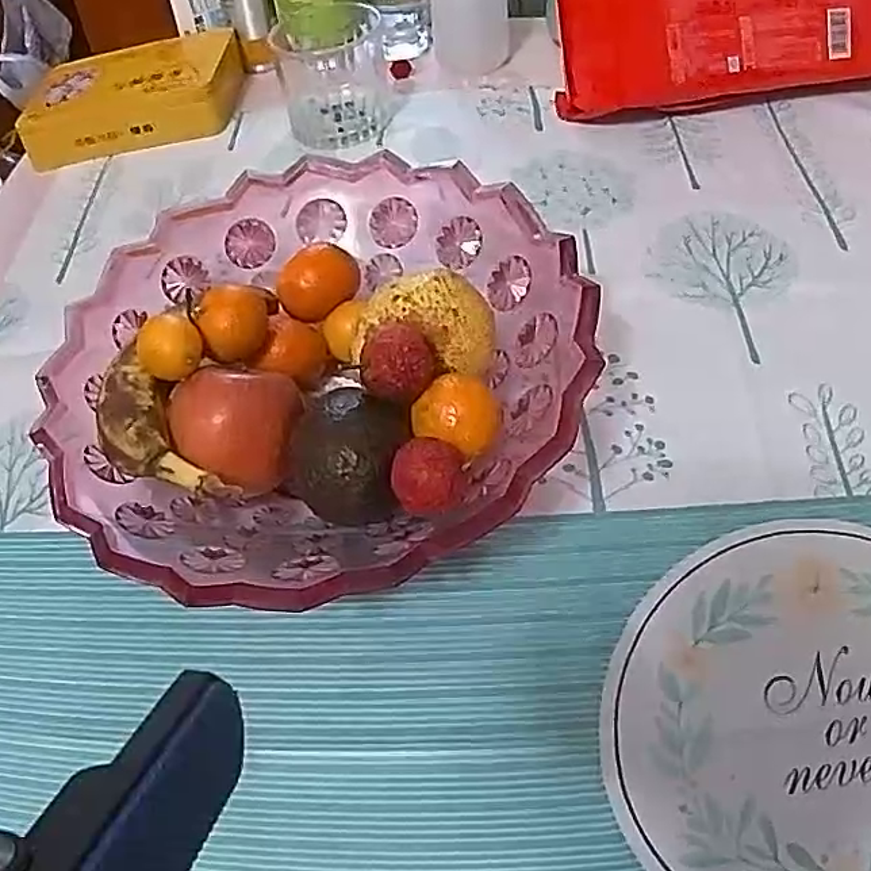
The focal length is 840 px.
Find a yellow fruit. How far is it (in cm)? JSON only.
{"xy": [441, 315], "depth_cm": 37.8}
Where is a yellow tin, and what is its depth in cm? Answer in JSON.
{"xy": [130, 95], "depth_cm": 54.9}
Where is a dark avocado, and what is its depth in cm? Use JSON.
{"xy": [349, 455], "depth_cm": 34.4}
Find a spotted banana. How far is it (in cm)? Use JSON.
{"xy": [130, 415], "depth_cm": 34.8}
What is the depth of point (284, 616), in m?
0.367
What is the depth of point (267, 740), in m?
0.334
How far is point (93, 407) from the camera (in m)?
0.375
